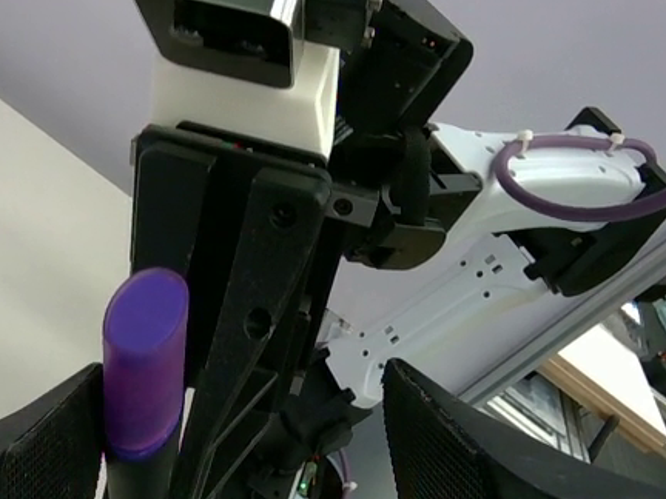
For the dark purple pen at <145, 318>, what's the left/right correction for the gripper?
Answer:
Left 1.7 centimeters
